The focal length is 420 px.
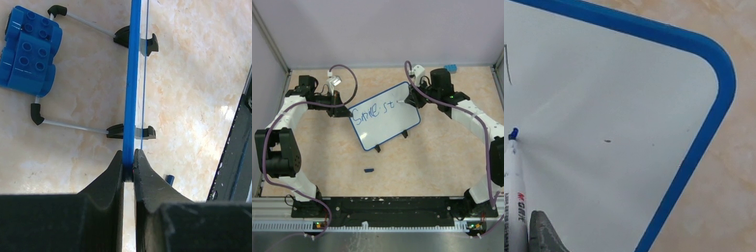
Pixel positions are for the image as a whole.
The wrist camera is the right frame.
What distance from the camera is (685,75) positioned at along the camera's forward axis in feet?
0.567

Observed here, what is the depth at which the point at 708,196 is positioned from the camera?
1.115ft

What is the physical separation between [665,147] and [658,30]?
2.00 inches

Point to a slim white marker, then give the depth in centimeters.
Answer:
(512,182), 14.8 centimeters

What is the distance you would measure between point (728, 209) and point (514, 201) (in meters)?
0.237

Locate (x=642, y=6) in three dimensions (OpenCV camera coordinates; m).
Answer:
(0.008, -0.100, 0.373)

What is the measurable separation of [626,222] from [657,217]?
0.016 m

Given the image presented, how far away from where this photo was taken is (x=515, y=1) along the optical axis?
0.542ft

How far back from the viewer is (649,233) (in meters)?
0.215

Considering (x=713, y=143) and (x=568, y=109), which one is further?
(x=713, y=143)

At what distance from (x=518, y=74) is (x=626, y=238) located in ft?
0.329

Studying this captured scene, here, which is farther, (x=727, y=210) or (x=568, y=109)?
(x=727, y=210)

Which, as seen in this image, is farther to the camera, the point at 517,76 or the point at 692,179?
the point at 692,179

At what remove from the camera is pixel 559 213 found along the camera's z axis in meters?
0.216

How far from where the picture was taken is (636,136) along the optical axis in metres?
0.188

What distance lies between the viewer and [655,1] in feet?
1.233

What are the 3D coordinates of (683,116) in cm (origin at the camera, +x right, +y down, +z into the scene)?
(2.0, -0.4, 18.1)

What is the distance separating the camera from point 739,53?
0.374 meters
